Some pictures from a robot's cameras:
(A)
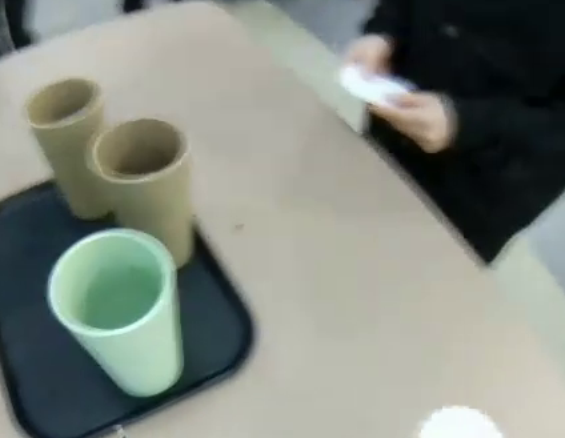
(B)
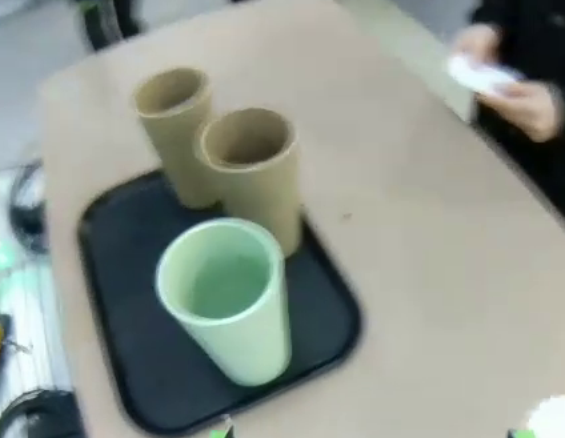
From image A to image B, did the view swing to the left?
yes
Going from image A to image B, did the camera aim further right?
no
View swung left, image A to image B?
yes
